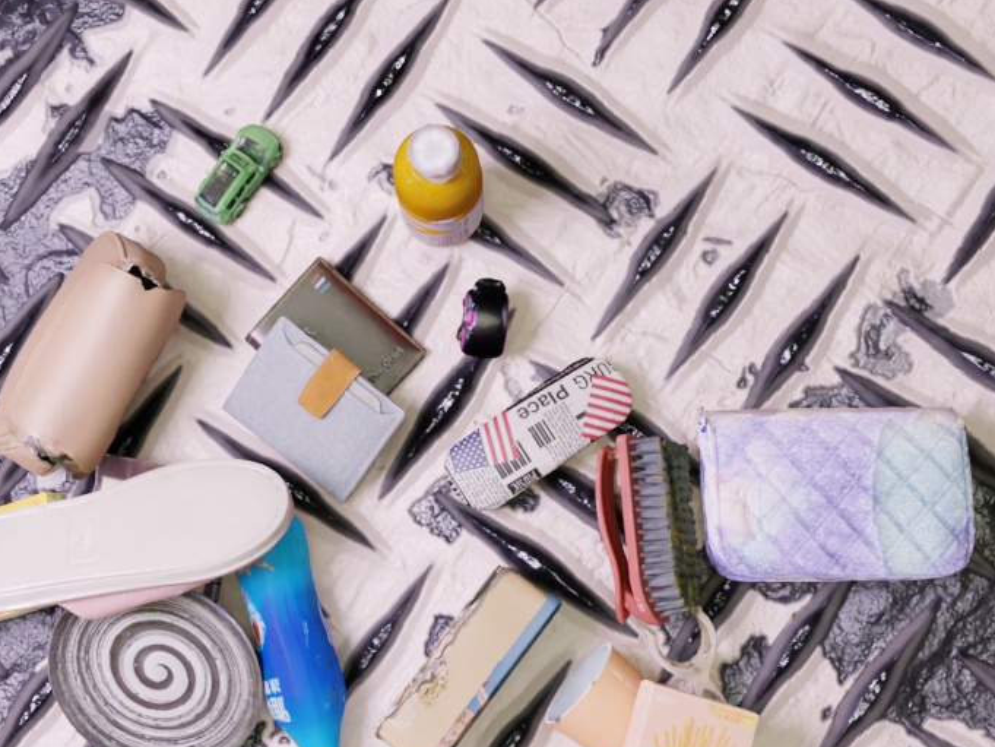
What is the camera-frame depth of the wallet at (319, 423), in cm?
107.9
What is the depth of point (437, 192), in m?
0.991
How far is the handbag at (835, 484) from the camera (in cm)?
102.7
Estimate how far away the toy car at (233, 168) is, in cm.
112.5
